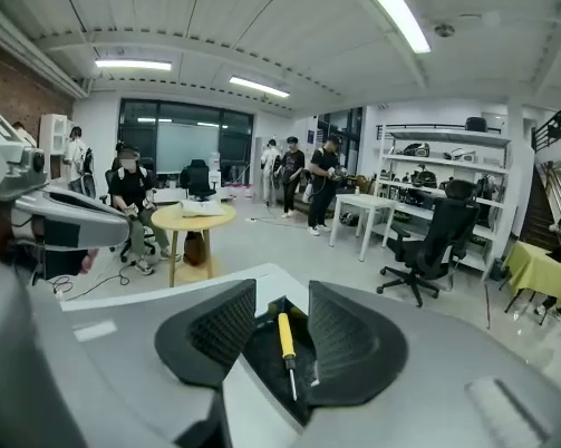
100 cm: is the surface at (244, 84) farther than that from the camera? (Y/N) Y
